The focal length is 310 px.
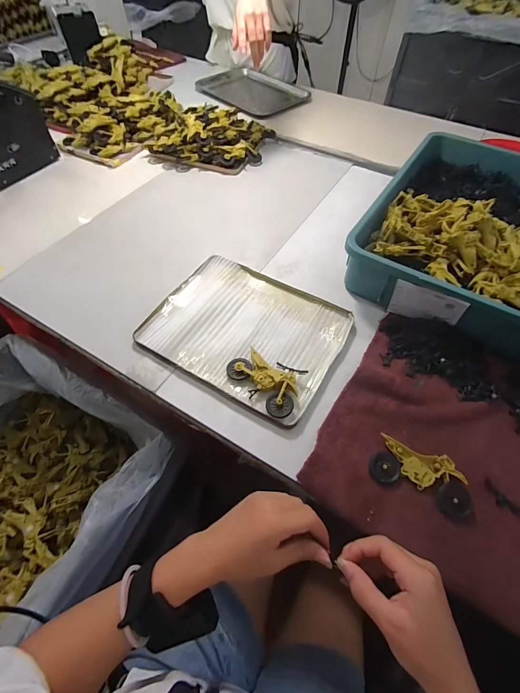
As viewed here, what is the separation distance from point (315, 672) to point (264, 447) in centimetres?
34.3

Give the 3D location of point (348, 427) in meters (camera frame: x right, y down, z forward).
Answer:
(0.122, 0.112, 0.430)

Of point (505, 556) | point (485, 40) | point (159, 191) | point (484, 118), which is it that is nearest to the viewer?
point (505, 556)

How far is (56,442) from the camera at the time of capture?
2.222 ft

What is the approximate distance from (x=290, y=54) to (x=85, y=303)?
1.237 metres

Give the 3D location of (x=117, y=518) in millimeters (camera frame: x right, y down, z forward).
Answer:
(-204, 247, 447)

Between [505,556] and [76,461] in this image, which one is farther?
[76,461]

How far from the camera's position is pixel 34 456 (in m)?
0.657

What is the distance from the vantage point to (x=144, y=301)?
613mm

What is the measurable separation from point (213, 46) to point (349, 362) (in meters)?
1.385

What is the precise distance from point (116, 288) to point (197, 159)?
1.427 ft

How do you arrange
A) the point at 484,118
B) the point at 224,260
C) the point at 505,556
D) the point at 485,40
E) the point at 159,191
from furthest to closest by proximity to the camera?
the point at 484,118 > the point at 485,40 > the point at 159,191 > the point at 224,260 > the point at 505,556

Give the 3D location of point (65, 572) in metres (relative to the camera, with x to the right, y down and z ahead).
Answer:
(-0.255, 0.296, 0.408)

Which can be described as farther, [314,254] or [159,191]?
[159,191]

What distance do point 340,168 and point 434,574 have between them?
2.857 feet

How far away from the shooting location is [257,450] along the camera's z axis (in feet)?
1.375

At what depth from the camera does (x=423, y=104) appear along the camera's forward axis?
104.1 cm

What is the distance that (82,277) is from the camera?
1.916 ft

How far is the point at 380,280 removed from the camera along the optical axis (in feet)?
1.679

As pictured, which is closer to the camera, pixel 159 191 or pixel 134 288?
pixel 134 288

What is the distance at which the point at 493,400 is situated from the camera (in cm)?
45.1

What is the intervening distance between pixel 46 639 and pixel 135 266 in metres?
0.553

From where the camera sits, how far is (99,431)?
0.692 m
